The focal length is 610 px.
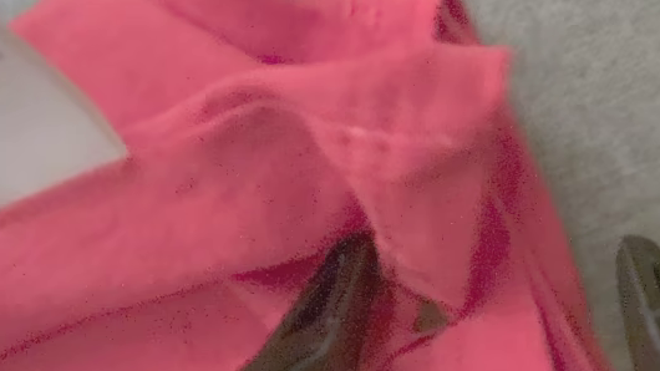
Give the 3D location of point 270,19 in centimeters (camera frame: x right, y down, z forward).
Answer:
(-1.0, -3.0, 11.9)

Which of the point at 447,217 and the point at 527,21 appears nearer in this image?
the point at 447,217

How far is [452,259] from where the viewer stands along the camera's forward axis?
0.305ft

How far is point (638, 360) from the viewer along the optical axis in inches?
3.14

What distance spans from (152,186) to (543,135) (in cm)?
6.5

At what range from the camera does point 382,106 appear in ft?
0.292

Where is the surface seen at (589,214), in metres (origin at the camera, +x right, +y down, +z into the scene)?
(0.043, 0.005, 0.097)

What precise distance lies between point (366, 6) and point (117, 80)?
0.048 meters

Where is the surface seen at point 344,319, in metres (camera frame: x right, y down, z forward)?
(0.002, 0.019, 0.089)

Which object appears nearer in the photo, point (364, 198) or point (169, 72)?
point (364, 198)

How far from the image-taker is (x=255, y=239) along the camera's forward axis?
4.05 inches

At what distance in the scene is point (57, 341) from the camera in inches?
4.89

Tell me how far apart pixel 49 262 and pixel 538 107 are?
8.6 centimetres

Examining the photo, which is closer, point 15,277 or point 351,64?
point 351,64

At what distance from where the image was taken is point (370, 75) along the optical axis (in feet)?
0.297

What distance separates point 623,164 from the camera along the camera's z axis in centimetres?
9.8

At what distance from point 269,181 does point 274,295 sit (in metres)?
0.021

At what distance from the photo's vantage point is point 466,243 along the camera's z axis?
0.302 feet

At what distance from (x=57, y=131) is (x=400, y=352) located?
6.2 centimetres

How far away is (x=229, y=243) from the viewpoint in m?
0.103

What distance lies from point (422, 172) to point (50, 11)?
3.50 inches
